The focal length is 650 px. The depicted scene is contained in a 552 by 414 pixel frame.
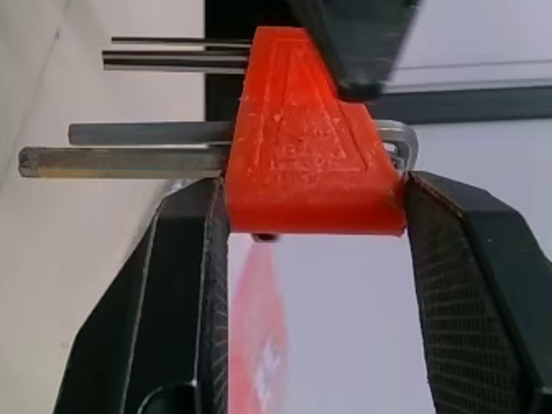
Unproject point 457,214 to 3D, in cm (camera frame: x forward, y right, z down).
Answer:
(7.9, 2.1, 0.1)

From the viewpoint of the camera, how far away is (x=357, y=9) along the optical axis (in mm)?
82

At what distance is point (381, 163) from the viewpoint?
0.102m

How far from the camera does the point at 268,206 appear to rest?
97 mm

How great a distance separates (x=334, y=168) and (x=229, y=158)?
0.054 ft

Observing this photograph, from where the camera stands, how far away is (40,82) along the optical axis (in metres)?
0.278

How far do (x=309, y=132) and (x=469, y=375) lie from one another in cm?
4.6

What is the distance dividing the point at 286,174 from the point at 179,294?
35mm

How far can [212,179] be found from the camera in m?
0.093

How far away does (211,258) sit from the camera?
75 millimetres

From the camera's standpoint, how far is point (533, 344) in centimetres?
6.5

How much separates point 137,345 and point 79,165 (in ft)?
0.177

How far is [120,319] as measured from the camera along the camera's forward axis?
0.221 ft

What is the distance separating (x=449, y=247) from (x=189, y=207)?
0.032 meters

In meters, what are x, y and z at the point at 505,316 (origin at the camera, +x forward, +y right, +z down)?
(0.068, 0.022, 0.011)

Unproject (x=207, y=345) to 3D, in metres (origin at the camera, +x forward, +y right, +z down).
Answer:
(0.067, -0.007, 0.014)

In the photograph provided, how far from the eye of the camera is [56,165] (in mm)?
110
